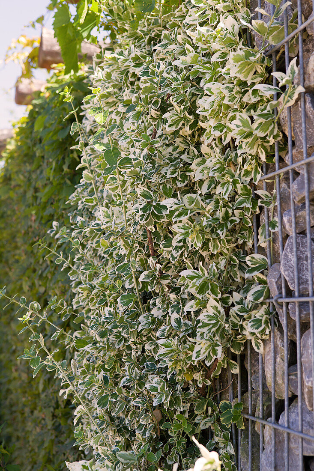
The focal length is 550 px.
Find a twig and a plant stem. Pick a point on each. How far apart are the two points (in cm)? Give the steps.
Twig: at (208, 376), depth ≈ 100.6 cm
Plant stem: at (71, 386), depth ≈ 109.2 cm
Difference in the image plane ≈ 26.6 cm
Depth difference = 109.2 - 100.6 = 8.6 cm
Distance = √(difference in the image plane² + depth difference²) = √(26.6² + 8.6²) = 28.0 cm
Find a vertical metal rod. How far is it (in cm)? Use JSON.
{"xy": [282, 277], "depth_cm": 85.4}
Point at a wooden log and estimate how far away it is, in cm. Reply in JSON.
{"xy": [55, 52], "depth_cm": 200.7}
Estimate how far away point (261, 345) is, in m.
0.893
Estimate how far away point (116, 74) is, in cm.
121.4
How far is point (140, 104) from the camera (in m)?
1.043
